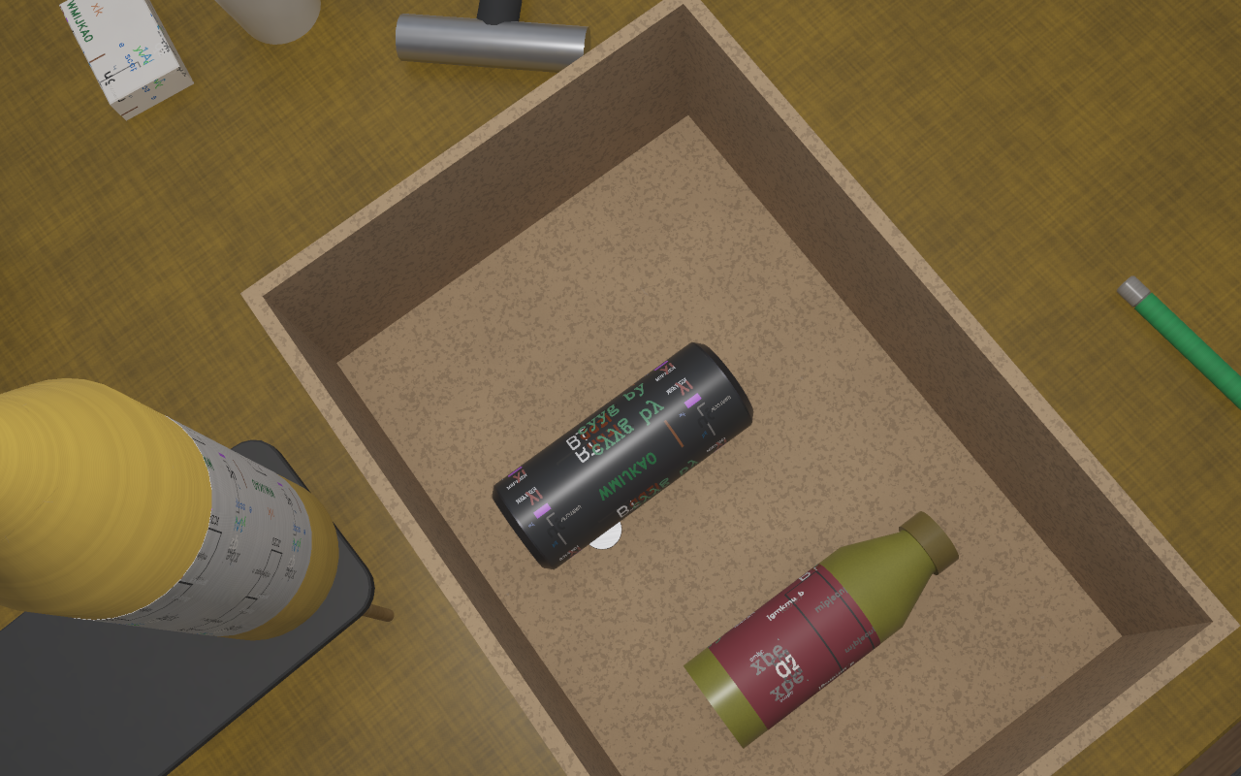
<question>Which one is farther, camera-wise: the box seen at column 127, row 52 or the bottle seen at column 818, row 627?</question>
<answer>The box</answer>
<question>Which one is farther, camera-wise: the can seen at column 623, row 455 or the surface at column 1140, row 18?</question>
<answer>The surface at column 1140, row 18</answer>
<question>Which one is farther, camera-wise: the hammer seen at column 491, row 40 or the surface at column 622, row 449?</question>
<answer>The hammer seen at column 491, row 40</answer>
<question>Which one is farther, camera-wise: the surface at column 814, row 261 or the surface at column 1045, row 427?</question>
<answer>The surface at column 814, row 261</answer>
<question>What is the depth value of the surface at column 823, row 733 (centimetres)?</question>
<answer>61.9 cm</answer>
<question>depth of the surface at column 998, row 686
(in centimetres)</question>
<answer>61.8 cm</answer>
